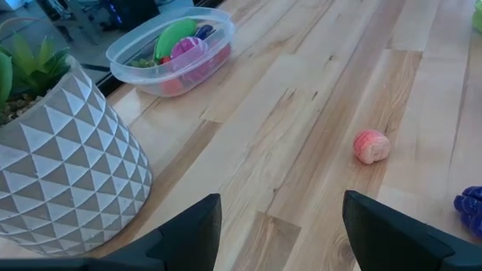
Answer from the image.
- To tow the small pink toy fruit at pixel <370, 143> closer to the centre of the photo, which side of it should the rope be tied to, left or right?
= left
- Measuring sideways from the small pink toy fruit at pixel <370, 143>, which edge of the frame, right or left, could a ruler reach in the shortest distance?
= right
